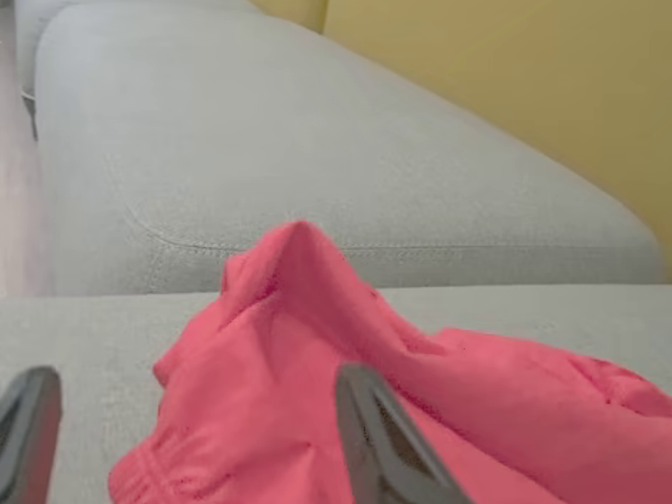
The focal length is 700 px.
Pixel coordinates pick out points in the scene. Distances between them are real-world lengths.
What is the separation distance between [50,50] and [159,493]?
121.1 cm

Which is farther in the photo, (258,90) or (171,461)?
(258,90)

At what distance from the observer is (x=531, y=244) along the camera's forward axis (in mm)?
667

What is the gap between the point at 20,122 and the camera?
5.693ft

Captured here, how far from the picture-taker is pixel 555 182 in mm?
784

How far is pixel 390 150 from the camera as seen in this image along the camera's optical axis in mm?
729

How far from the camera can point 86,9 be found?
52.00 inches

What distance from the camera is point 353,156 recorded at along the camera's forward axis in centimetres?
69.8

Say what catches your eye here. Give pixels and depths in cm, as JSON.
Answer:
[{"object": "garment", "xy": [564, 503], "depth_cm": 19.2}]

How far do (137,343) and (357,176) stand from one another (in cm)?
37.5

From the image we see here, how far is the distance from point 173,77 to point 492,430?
0.749 meters

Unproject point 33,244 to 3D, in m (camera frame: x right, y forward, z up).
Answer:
(-0.527, 1.161, 0.018)

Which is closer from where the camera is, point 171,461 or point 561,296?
point 171,461

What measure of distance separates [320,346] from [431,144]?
23.13 inches

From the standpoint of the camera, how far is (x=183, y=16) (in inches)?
49.54

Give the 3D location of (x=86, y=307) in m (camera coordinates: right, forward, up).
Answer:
(-0.133, 0.359, -0.029)

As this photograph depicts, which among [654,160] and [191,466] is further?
[654,160]

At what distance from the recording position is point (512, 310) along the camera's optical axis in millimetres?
445
